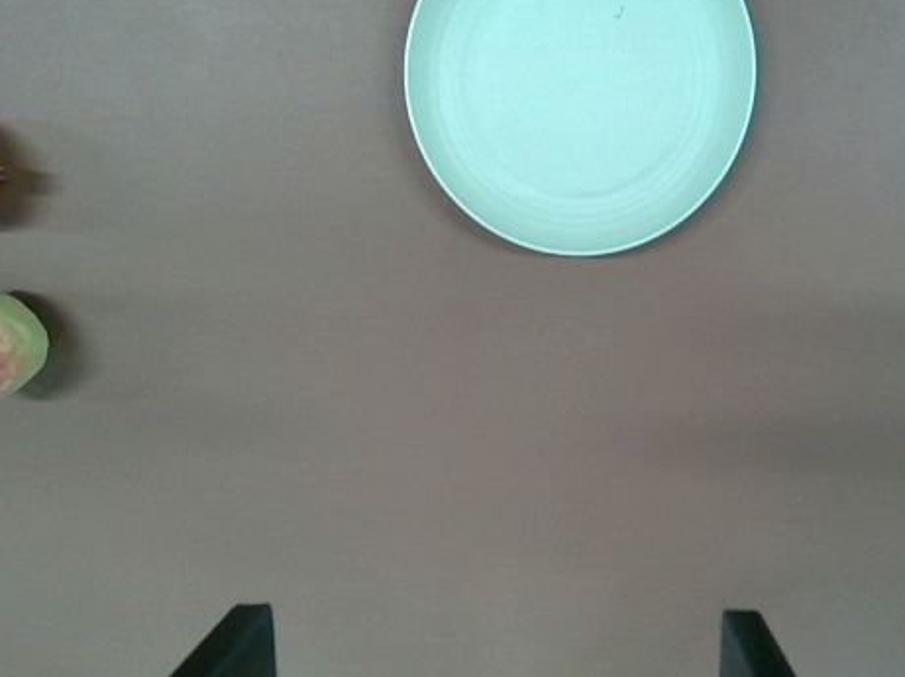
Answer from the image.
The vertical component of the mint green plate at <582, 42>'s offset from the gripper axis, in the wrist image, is 8.8 in up.
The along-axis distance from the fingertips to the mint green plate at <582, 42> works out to 14.3 in.
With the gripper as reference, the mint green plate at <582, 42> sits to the right.
